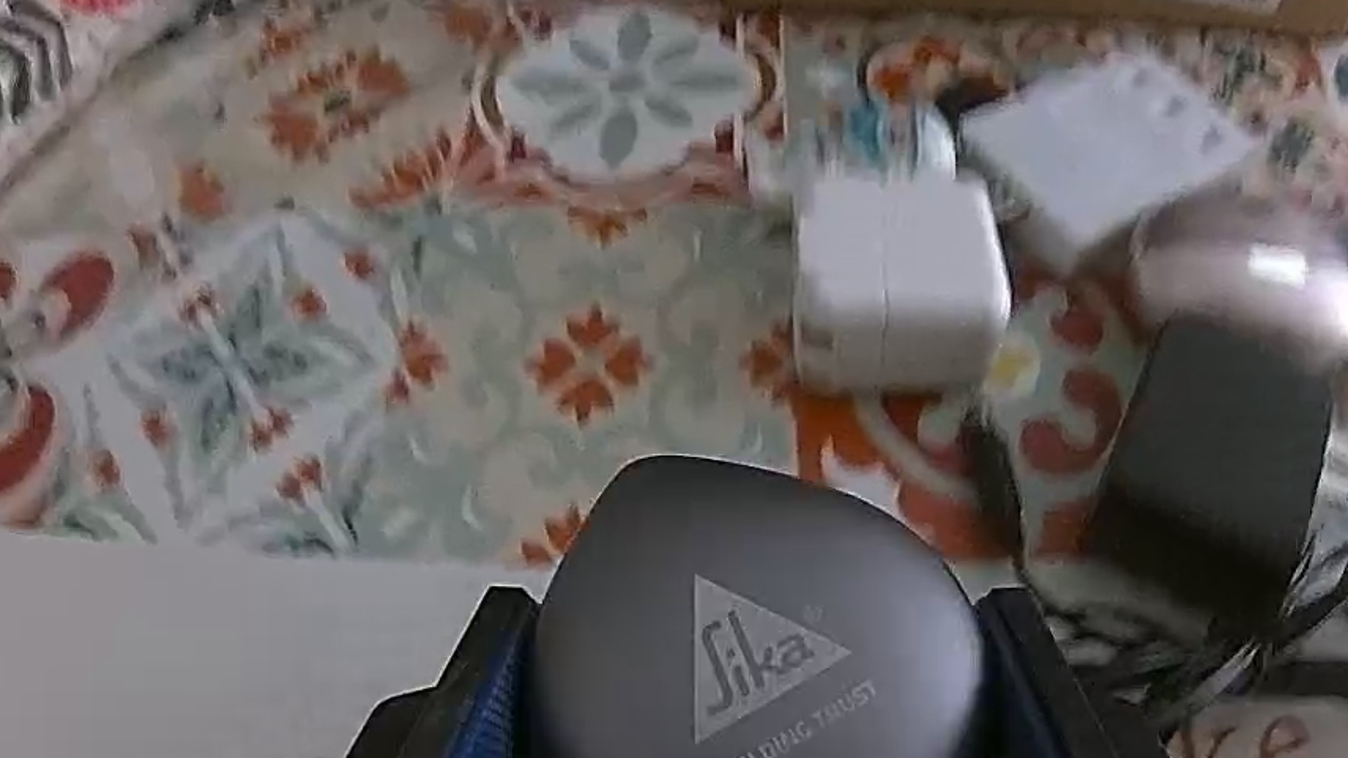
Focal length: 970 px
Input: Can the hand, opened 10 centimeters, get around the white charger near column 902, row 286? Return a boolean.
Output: True
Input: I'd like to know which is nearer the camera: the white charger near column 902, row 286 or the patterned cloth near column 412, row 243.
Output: white charger
